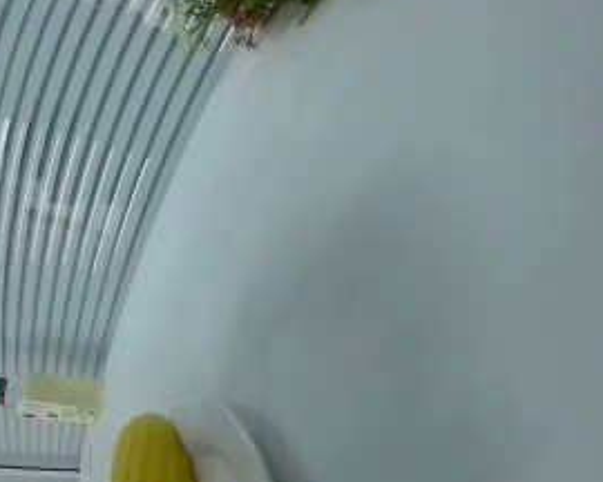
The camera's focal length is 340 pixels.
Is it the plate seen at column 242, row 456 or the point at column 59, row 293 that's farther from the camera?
The point at column 59, row 293, by depth.
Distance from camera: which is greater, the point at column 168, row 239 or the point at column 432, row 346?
The point at column 168, row 239, it's more distant.
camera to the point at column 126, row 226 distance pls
Somewhere near 0.420 m.
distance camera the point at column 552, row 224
Its depth is about 0.073 m.
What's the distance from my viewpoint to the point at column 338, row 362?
The camera is 0.106 m from the point at column 338, row 362.
